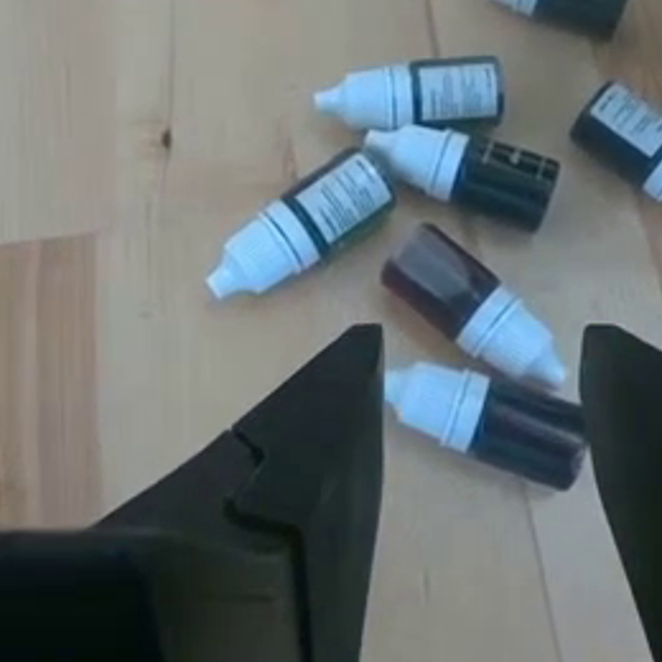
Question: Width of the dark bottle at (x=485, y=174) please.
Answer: The dark bottle at (x=485, y=174): about 1.7 centimetres.

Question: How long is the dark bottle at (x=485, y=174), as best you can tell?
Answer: Probably 4.8 centimetres.

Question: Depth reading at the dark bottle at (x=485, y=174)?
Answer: Maybe 20.2 centimetres.

